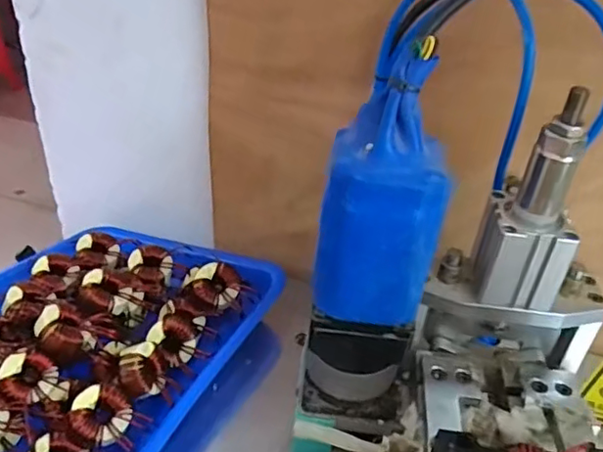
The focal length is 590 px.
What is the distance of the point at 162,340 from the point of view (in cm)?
46.6

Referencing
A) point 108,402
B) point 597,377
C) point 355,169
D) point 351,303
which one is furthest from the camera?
point 597,377

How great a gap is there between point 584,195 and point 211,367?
30.8 cm

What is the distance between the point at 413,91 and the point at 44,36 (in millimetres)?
409

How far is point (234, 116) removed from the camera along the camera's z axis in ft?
1.685

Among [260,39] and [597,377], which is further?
[597,377]

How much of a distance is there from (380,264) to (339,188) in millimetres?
48

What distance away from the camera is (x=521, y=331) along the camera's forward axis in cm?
39.4

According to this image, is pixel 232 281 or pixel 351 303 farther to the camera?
pixel 232 281

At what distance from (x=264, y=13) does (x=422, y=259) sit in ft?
0.784

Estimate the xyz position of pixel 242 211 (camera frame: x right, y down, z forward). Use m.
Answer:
(-0.056, -0.013, 0.561)

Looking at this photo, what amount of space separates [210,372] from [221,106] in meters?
0.223

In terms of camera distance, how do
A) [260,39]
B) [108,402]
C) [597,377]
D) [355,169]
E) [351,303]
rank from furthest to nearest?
1. [597,377]
2. [260,39]
3. [108,402]
4. [351,303]
5. [355,169]

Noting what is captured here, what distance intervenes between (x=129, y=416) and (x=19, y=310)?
0.442 ft

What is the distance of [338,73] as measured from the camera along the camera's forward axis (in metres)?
0.459

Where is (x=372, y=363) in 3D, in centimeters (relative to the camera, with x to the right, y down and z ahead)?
(4.1, 8.0, 34.6)

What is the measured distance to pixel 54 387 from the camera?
0.430 metres

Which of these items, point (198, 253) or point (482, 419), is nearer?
point (482, 419)

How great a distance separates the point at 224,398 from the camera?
1.578 feet

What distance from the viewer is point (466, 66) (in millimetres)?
455

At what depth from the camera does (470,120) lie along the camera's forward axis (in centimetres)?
47.3

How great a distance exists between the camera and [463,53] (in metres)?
0.450

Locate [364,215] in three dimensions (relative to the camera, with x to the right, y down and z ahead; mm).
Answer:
(31, -5, 289)
